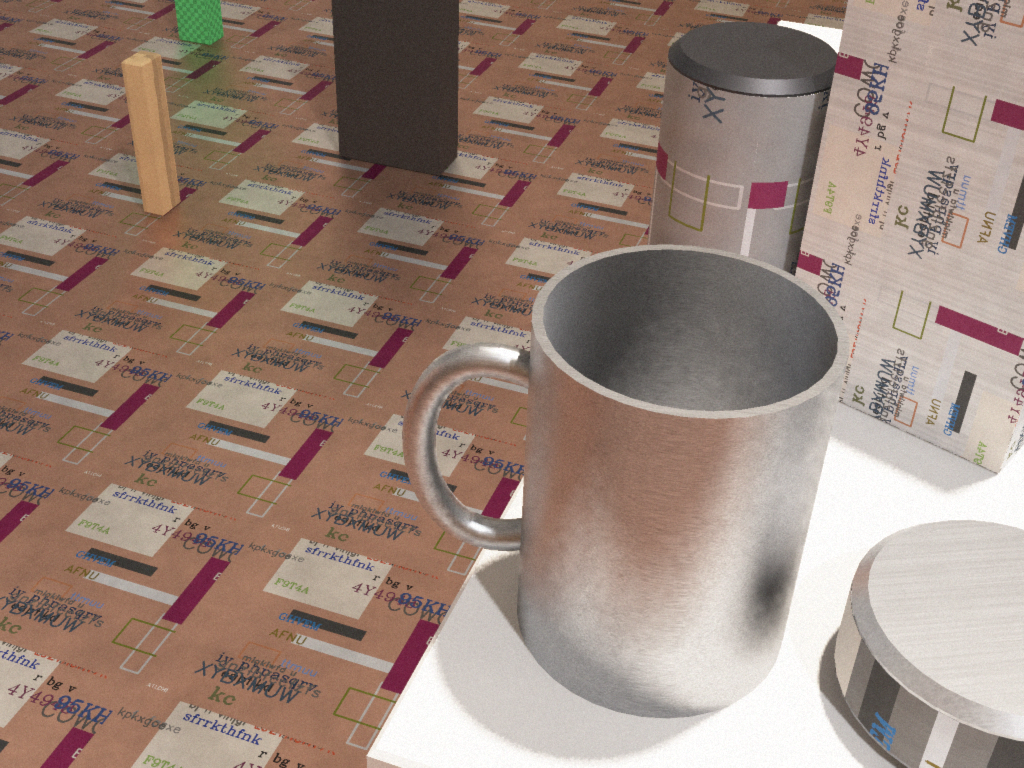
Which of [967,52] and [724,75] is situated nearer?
[967,52]

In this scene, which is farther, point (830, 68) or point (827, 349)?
point (830, 68)

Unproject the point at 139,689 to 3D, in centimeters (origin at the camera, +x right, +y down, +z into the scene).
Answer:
(-41.6, 34.1, 140.2)

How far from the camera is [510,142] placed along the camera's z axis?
8.482 ft

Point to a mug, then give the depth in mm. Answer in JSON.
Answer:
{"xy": [649, 489], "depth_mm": 317}

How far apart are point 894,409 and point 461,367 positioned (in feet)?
0.68

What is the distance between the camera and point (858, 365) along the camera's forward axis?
48.1 cm

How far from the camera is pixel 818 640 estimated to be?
0.39 metres

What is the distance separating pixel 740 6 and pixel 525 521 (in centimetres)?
317.6

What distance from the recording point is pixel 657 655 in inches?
13.80

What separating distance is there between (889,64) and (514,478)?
132.5cm

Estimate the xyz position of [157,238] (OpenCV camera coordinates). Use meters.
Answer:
(-0.626, -0.257, 2.217)

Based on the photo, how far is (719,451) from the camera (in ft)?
1.01

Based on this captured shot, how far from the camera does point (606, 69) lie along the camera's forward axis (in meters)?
2.92

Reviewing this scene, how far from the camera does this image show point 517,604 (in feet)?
1.30

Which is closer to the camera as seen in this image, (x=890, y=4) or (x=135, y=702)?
(x=890, y=4)

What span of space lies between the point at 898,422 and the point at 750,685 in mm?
153

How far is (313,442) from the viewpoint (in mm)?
1768
